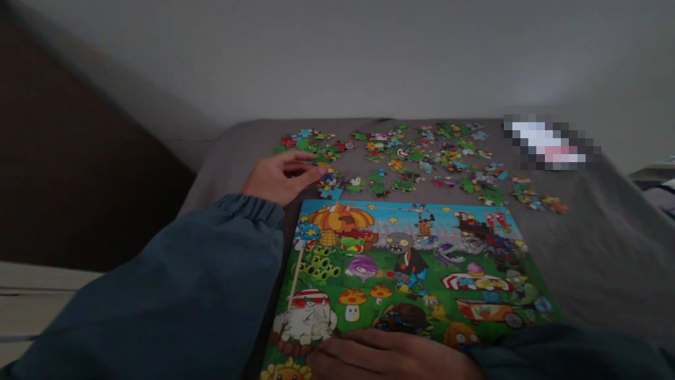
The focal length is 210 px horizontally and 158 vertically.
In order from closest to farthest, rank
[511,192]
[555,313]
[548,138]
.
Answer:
[555,313] → [511,192] → [548,138]

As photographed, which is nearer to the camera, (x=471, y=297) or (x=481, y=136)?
(x=471, y=297)

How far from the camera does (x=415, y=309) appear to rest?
20.5 cm

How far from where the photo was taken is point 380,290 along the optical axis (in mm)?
223

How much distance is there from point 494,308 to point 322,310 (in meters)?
0.18

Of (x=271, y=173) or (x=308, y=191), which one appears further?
(x=308, y=191)

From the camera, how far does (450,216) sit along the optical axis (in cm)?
29.2

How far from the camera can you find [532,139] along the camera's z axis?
39.7cm

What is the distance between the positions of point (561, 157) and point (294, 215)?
0.48 metres

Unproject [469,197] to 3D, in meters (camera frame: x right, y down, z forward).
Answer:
(0.203, 0.015, 0.316)

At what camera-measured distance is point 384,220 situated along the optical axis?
11.30 inches

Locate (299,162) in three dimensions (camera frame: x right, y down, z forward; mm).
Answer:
(-51, -48, 296)

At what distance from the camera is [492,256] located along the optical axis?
0.812 ft

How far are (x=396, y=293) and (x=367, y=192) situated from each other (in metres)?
0.18

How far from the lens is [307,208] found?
30.7 cm

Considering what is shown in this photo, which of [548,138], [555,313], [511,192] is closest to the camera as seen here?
[555,313]

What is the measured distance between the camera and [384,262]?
24.3 centimetres

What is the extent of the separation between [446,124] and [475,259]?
0.35m

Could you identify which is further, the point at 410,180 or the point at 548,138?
the point at 548,138

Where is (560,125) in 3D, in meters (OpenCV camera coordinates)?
(0.401, -0.155, 0.376)

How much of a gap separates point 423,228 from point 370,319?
0.16 metres

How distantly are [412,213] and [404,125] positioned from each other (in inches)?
10.36

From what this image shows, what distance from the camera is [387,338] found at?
0.15 m
